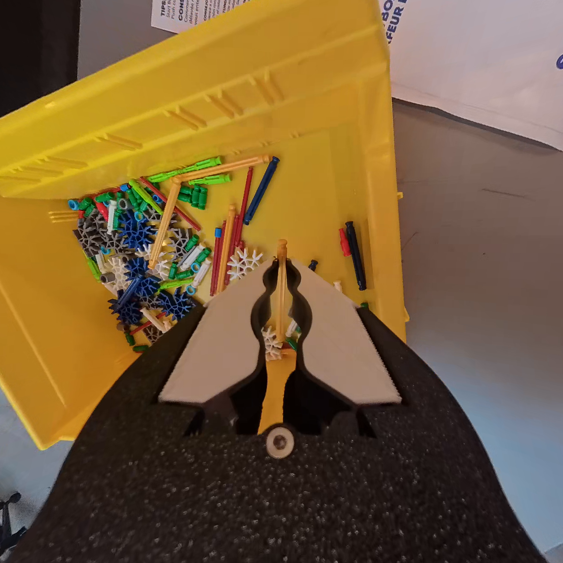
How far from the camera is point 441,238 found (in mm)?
178

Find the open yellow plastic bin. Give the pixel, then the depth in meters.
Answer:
(188, 97), 0.118 meters

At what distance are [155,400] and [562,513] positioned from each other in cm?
38.0

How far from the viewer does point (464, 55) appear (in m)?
0.146

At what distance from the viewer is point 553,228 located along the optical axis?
0.160 m

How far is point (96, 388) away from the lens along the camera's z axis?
0.792 feet

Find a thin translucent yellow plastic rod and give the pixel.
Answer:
(281, 291)

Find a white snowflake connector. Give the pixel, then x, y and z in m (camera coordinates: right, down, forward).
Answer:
(245, 262), at (-0.030, -0.016, 0.211)

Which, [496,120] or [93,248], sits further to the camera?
[93,248]

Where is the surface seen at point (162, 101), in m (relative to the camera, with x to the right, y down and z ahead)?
(-0.055, -0.084, 0.118)

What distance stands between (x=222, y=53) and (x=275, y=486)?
0.135 metres

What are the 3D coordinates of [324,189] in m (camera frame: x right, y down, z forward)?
(0.033, -0.068, 0.184)

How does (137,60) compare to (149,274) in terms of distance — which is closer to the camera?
(137,60)

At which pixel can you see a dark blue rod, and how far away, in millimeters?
(355, 255), 188 millimeters

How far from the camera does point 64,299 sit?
0.227 meters

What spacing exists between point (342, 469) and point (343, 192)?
0.173 m

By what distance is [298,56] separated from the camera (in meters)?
0.103

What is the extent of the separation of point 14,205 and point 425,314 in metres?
0.342

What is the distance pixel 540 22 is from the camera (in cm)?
13.5

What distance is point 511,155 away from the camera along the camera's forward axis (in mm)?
155

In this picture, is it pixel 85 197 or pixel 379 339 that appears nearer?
pixel 379 339
